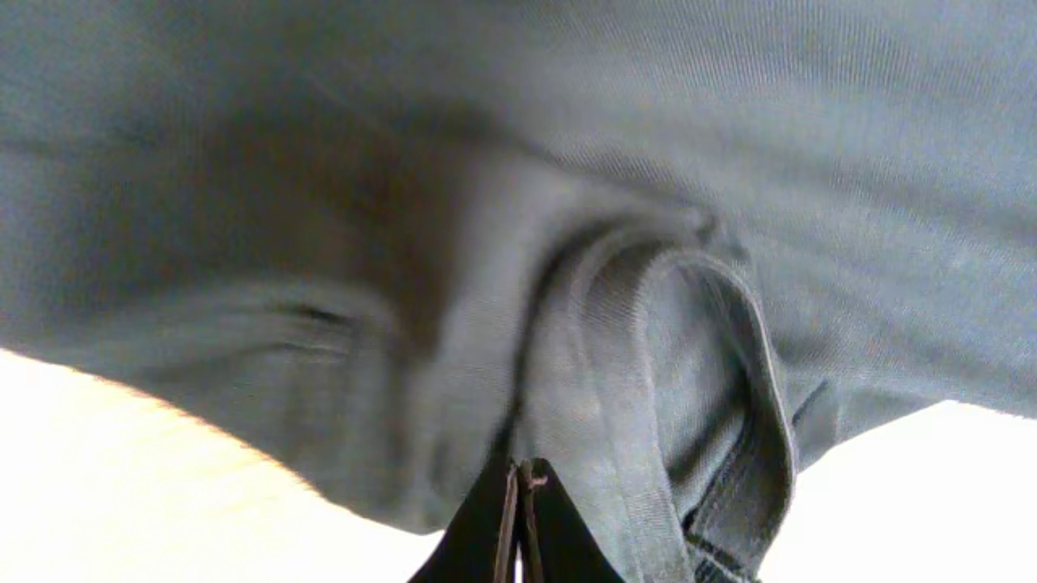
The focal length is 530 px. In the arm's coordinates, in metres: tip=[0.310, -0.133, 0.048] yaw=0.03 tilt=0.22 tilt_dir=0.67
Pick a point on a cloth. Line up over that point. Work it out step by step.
Cloth: pixel (613, 237)
Going straight down, the gripper lands at: (487, 367)
Error right in the picture ≈ 0.032 m
Error up in the picture ≈ 0.033 m
Picture right, in the arm's axes = (cos(yaw), sin(yaw)) = (cos(0.03), sin(0.03)) = (1.000, 0.030)
Picture up, in the arm's axes = (-sin(yaw), cos(yaw)) = (-0.030, 1.000)
Move = error right × picture right + error up × picture up = 0.032 × (1.000, 0.030) + 0.033 × (-0.030, 1.000) = (0.031, 0.034) m
Target = tip + move = (0.310, -0.133) + (0.031, 0.034) = (0.341, -0.099) m
Distance to move = √(0.031² + 0.034²) = 0.046 m
Lined up before the move (within 0.02 m)? 0.046 ≥ 0.02, so no
